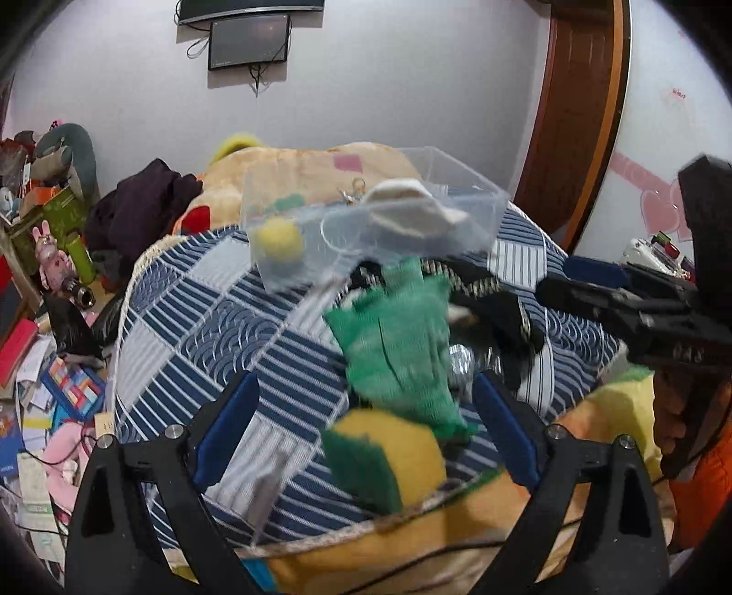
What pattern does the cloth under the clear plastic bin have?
It has a navy and white patchwork pattern with stripes and curved arcs.
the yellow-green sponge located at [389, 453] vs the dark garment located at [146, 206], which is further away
The dark garment.
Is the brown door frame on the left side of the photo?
No, it's on the right.
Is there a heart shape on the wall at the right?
Yes, there is a pink heart on the wall at the right.
